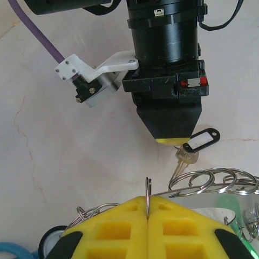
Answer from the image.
the black-framed plastic tag at [202, 139] less than 0.09 m from the end effector fingertips
No.
